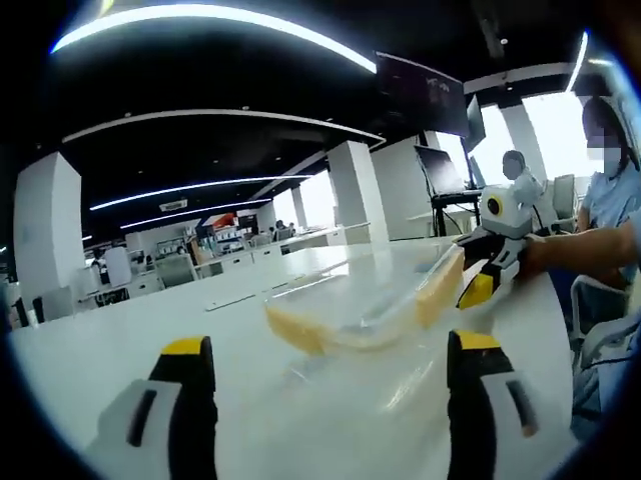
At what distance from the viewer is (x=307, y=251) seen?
112.6cm

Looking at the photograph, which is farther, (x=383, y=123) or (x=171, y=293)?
(x=383, y=123)

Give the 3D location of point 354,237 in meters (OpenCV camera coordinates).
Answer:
(0.556, -0.050, 4.162)

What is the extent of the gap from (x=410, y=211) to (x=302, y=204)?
9.347ft

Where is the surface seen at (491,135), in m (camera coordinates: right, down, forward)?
(3.383, -2.141, 2.926)

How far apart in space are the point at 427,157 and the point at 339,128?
345.2cm

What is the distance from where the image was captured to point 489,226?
231 mm

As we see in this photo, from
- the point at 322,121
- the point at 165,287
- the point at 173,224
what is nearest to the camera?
the point at 165,287

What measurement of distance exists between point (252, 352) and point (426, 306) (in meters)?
0.214

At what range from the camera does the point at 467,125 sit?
853 mm

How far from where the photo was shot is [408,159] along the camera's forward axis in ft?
14.418

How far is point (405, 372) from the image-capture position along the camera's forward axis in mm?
146

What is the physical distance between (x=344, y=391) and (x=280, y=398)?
0.055 metres

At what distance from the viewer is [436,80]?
0.716m

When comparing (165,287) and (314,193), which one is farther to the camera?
(314,193)

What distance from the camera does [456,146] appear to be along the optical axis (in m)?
3.437

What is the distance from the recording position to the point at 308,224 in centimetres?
582.5

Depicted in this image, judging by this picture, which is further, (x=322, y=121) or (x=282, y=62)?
(x=322, y=121)

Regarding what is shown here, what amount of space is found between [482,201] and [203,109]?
3.164m

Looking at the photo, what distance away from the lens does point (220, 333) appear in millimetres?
290

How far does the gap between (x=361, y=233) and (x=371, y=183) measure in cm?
118.0

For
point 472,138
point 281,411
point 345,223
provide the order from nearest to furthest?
point 281,411, point 472,138, point 345,223

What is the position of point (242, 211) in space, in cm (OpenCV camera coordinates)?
(-251.5, -86.5, 604.0)
